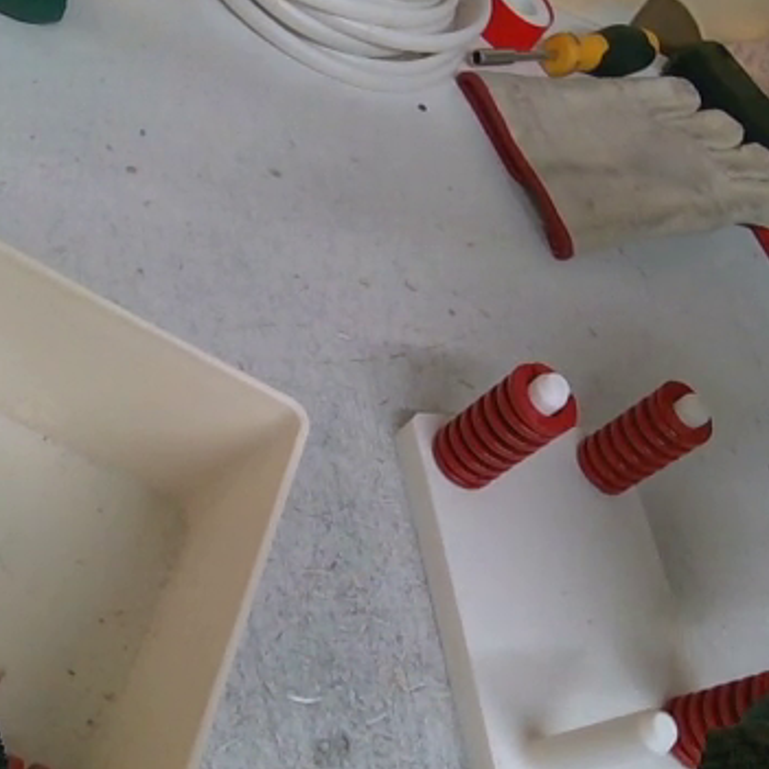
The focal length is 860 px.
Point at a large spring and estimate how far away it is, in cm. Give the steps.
Position in the image: (669, 423)
Edges: (587, 478), (700, 402)
Span in pixels = sqrt((700 - 587)^2 + (478 - 402)^2) = 136 px
Real span ≈ 5.8 cm
Depth = focal length * real span / span in pixels = 860 * 5.8 / 136 = 36.7 cm
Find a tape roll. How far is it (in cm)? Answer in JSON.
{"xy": [522, 14], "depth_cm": 52.3}
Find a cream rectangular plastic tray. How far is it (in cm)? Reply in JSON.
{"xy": [29, 489], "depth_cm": 26.9}
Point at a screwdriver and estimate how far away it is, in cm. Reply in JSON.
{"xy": [614, 51], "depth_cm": 56.7}
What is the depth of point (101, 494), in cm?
28.0
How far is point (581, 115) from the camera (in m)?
0.528
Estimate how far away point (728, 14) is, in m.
0.685
